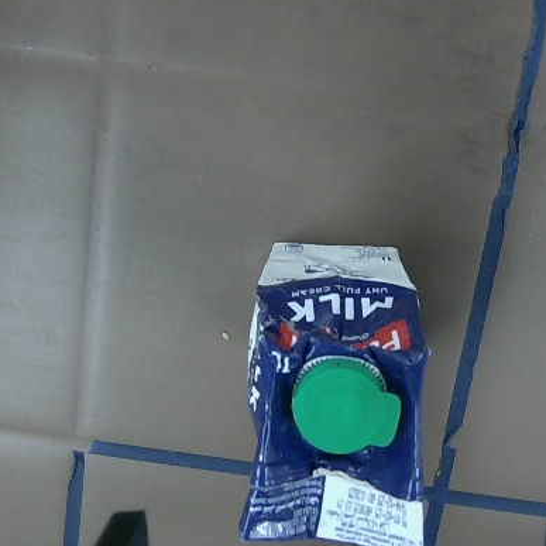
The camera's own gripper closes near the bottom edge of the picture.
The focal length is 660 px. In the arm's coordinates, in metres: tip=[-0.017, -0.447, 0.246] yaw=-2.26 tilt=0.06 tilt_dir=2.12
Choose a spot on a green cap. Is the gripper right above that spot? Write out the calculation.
Green cap: at (343, 408)
Going straight down, the gripper lands at: (336, 436)
Gap right in the picture ≈ 0.003 m
Gap up in the picture ≈ 0.010 m
Picture right, in the arm's axes = (cos(yaw), sin(yaw)) = (cos(-2.26), sin(-2.26)) = (-0.636, -0.772)
Picture up, in the arm's axes = (-sin(yaw), cos(yaw)) = (0.772, -0.636)
Move = gap right × picture right + gap up × picture up = 0.003 × (-0.636, -0.772) + 0.010 × (0.772, -0.636) = (0.006, -0.009) m
Target = tip + move = (-0.017, -0.447) + (0.006, -0.009) = (-0.011, -0.456) m
Length of the move = √(0.006² + (-0.009)²) = 0.011 m
Lined up (within 0.02 m)? 0.011 < 0.02, so yes
